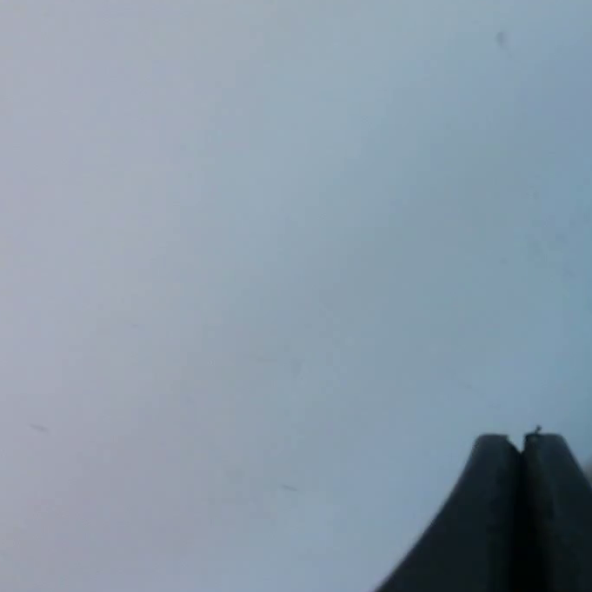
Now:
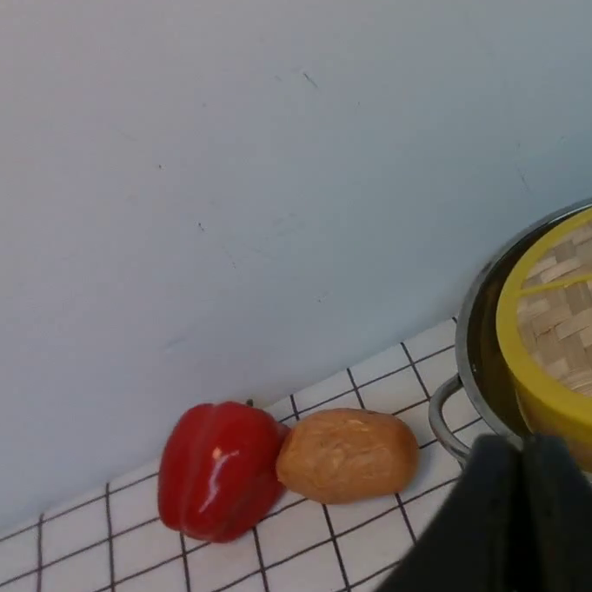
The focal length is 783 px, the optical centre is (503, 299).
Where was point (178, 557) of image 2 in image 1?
out of view
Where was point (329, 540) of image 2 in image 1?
out of view
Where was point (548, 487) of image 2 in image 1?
on the gripper
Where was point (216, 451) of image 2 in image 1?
out of view
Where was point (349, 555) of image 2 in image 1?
out of view
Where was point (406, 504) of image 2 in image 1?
out of view
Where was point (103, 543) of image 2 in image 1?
out of view
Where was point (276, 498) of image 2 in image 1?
out of view
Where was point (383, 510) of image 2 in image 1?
out of view
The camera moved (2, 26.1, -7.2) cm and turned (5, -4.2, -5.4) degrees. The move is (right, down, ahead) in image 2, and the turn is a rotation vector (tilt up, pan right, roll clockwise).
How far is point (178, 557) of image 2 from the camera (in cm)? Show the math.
Match in image 1: out of view, so can't triangulate
Estimated depth: about 53.3 cm
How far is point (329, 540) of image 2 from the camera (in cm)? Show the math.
Match in image 1: out of view, so can't triangulate
Estimated depth: about 51.8 cm
